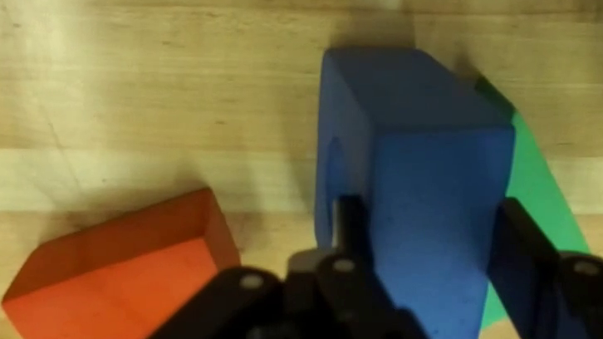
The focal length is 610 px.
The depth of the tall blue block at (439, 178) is 14.8 cm.
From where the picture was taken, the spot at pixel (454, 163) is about 14.7 cm away.
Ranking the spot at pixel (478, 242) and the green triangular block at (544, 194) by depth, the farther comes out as the green triangular block at (544, 194).
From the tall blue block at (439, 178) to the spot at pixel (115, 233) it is 13.2 cm.
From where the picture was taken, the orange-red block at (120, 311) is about 21.5 cm away.
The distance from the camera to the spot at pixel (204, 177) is 23.7 cm.
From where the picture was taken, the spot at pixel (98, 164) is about 23.3 cm away.
